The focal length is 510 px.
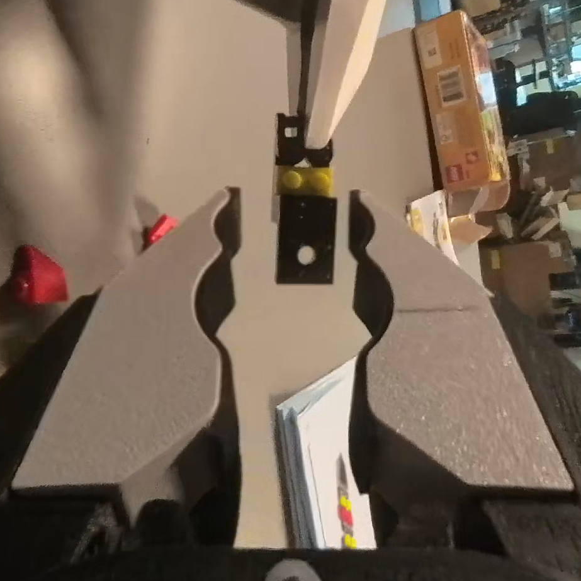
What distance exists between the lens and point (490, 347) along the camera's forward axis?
3.33 inches

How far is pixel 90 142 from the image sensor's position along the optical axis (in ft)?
0.473

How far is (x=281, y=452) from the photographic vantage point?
0.709 ft

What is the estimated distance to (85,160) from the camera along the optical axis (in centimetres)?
14.2

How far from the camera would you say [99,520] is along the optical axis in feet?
0.211

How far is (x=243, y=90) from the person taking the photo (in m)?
0.212

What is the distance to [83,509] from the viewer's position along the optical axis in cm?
6.5

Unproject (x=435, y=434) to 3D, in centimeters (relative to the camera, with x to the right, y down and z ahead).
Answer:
(2.0, 1.9, 7.1)

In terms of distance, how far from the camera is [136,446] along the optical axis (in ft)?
0.233

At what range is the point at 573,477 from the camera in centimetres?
6.6
